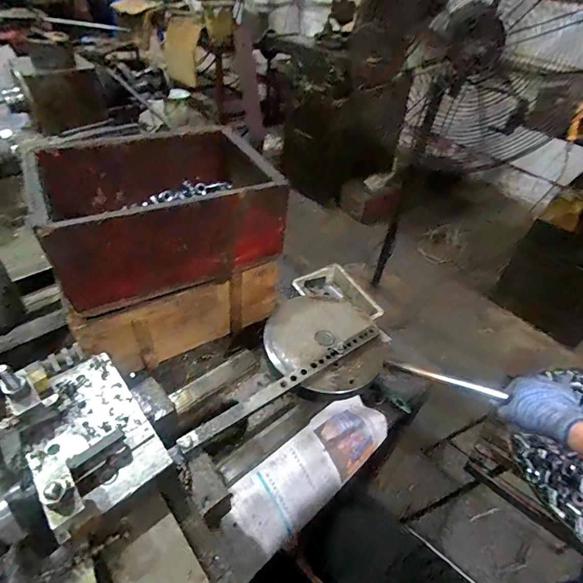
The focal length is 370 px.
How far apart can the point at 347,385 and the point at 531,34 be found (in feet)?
3.360

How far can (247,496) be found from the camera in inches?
20.54

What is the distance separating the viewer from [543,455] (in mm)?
649

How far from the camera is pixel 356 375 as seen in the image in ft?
1.816

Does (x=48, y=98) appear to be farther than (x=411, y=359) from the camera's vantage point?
No

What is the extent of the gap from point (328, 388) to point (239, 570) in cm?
25.7

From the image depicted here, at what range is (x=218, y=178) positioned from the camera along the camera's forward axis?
29.50 inches

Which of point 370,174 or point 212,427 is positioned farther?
point 370,174

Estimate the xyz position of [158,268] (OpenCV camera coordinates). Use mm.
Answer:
(-201, -35, 563)

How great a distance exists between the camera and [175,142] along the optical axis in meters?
0.681

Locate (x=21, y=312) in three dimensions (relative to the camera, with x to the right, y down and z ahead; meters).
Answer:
(-0.398, 0.031, 0.552)

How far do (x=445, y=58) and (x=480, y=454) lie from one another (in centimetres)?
110.0

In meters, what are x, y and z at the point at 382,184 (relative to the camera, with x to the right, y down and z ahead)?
(0.621, -0.732, 2.549)

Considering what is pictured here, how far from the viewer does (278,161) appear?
2.707 m

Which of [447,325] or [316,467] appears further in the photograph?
[447,325]

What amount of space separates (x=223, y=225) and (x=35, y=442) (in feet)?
1.166

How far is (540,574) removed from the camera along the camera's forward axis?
1097mm

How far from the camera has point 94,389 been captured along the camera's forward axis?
442mm

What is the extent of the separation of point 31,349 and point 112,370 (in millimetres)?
418

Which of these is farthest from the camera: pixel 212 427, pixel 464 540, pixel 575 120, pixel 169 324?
pixel 575 120

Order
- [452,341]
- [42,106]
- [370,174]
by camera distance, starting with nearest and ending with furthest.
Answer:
[42,106] < [452,341] < [370,174]

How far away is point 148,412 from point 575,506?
68.0cm

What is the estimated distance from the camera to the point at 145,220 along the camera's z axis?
0.503 meters
